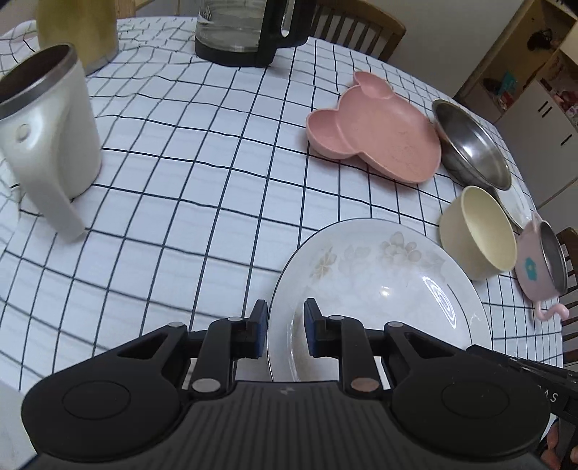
Work out how far the floral plate at (379, 289) is from the camera's viewpoint. Reply in plain English.

About 21.2 cm.

What is the true 3D distance from the spot at pixel (383, 427) to the floral plate at (379, 289)? Reply in plain English.

About 17.7 cm, straight-line.

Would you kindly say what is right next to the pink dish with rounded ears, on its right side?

A shiny metal bowl is right next to it, on its right side.

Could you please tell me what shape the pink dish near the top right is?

Like a bear's head

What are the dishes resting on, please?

They are on a table covered with a white cloth that has a dark grid pattern.

Of the spot at pixel (310, 166) and the checked tablecloth at (163, 203), which one is farther from the camera? Reply in plain English.

The spot at pixel (310, 166) is further.

